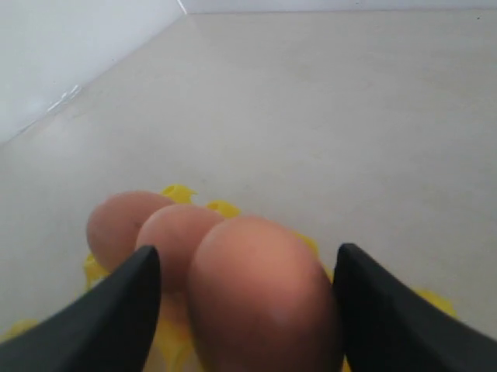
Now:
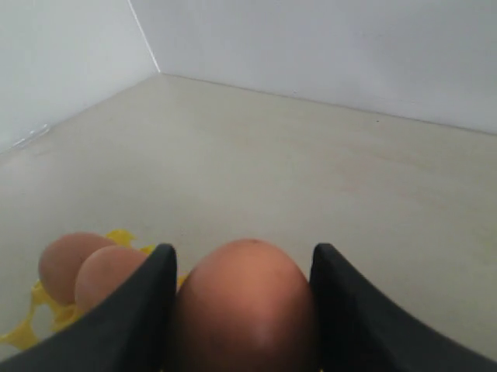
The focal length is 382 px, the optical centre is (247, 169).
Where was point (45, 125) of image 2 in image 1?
[76, 87]
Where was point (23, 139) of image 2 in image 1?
[56, 104]
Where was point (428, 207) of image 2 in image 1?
out of view
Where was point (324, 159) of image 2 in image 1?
[411, 74]
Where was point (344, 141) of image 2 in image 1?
[433, 49]
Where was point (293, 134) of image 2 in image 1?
[360, 52]
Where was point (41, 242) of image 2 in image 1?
[87, 208]
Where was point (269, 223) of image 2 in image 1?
[352, 161]
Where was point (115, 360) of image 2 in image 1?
on the gripper
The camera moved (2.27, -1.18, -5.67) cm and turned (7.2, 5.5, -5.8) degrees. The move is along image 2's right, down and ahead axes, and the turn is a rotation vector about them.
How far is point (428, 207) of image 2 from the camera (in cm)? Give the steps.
Same point in image 1: out of view, so can't triangulate
Depth by eye ~ 25.2 cm
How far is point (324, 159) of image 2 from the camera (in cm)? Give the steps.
Same point in image 1: (411, 74)
Lens distortion: small
With the camera's turn undone = (411, 74) rotated by (-7.2, -5.5, 5.8) degrees = (372, 140)
Disparity in x = 372 - 324 = 48 px
Pixels from centre = 372 - 247 = 125 px
Depth = (focal length * move right - pixels from centre * move ahead) / disparity = (382 * 2.27 - 125 * (-5.67)) / 48 = (867.14 - (-708.75)) / 48 = 1575.89 / 48 = 32.8 cm
